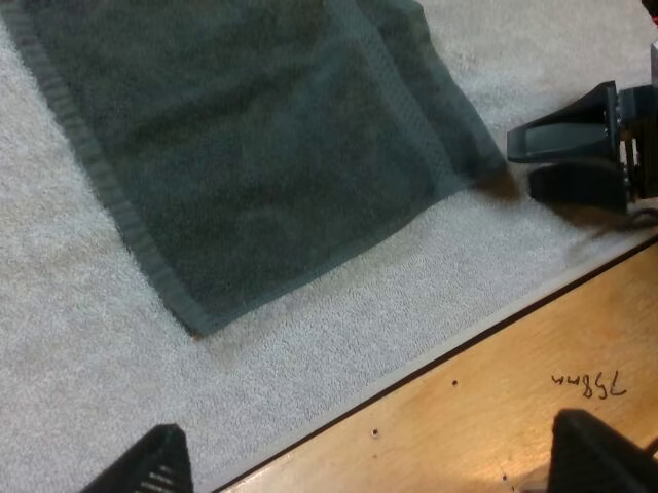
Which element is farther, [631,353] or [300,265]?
[631,353]

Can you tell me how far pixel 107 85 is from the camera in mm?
389

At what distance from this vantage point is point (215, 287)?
371 millimetres

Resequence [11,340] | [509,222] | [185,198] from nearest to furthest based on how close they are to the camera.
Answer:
[11,340] → [185,198] → [509,222]

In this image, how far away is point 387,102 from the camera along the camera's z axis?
46.1cm

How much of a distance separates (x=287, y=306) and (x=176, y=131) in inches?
5.11

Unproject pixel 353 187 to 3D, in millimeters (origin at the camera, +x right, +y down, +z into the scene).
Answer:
(7, -48, 426)

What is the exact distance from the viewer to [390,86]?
1.537 ft

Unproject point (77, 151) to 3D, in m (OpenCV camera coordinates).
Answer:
(-0.156, -0.063, 0.370)

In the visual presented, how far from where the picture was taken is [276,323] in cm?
38.5

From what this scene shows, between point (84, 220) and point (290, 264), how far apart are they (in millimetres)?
122

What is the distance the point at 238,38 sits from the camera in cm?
41.7

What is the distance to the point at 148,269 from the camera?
0.361 meters

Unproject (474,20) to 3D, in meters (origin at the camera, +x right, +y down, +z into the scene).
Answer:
(0.112, -0.202, 0.534)

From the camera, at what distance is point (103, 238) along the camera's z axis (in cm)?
36.1

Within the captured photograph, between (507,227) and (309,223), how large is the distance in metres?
0.166

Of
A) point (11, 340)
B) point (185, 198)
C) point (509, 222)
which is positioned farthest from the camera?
point (509, 222)

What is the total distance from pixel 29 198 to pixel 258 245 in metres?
0.131

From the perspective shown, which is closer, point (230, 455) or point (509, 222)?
point (230, 455)

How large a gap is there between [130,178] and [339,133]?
143mm

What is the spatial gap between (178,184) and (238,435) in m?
0.154

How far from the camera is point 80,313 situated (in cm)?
34.3
